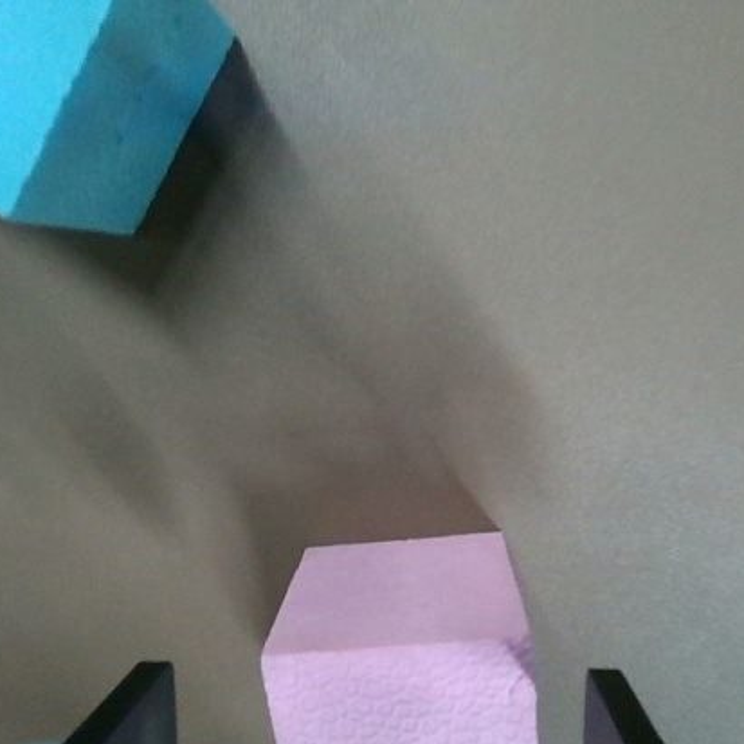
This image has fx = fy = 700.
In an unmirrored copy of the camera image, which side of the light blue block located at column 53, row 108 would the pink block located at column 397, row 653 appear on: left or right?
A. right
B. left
A
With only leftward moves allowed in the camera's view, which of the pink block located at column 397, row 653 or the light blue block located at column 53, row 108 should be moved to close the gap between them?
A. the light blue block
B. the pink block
B
